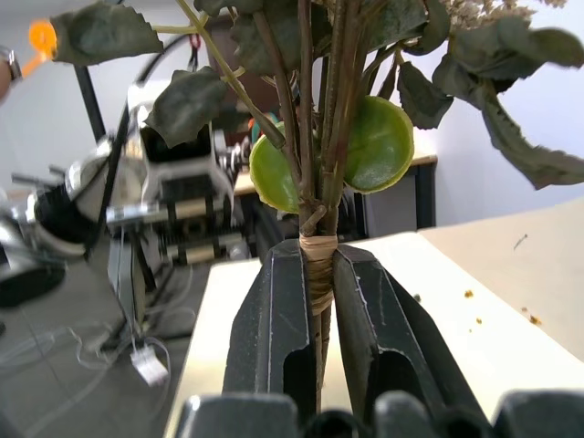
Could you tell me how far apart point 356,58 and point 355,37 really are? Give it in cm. 0.5
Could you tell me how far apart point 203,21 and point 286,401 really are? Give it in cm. 11.9
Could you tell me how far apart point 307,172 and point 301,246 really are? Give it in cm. 2.0
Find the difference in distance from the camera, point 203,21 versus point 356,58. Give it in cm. 3.3
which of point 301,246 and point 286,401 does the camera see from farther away point 301,246
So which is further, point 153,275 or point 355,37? point 153,275
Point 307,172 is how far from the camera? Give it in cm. 9.6
